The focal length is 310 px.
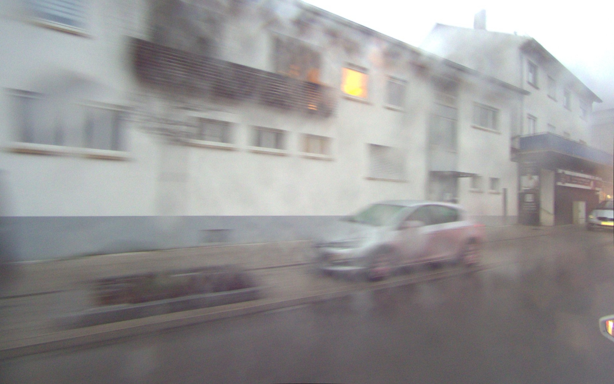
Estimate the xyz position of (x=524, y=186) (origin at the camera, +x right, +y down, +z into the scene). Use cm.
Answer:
(1189, -43, 1739)

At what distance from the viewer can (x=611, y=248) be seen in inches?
585

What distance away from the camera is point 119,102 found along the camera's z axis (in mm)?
7848

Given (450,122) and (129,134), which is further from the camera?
(450,122)

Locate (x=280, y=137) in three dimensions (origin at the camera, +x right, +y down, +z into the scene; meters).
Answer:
(-0.94, -1.81, 10.39)

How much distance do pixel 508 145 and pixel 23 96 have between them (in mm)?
20920

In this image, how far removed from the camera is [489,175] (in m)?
16.7

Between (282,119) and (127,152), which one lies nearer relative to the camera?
(127,152)

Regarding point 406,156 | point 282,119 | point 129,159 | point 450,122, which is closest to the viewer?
point 129,159

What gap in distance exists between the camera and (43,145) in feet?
23.6

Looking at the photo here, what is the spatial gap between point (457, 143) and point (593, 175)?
14541 millimetres

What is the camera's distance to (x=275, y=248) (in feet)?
32.4

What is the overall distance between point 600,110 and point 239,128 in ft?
184

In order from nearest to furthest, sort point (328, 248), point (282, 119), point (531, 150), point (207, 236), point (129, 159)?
point (328, 248) < point (129, 159) < point (207, 236) < point (282, 119) < point (531, 150)

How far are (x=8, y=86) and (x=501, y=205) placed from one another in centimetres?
1975

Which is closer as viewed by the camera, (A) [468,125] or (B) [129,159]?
(B) [129,159]

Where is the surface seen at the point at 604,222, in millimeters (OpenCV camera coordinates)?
(14107, 1311, 15060)

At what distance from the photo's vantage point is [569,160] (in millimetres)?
19748

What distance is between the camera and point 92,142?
7589 mm

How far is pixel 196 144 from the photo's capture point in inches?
345

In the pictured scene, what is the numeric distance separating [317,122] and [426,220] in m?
5.56

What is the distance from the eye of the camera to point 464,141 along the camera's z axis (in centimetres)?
1535

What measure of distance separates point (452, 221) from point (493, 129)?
477 inches
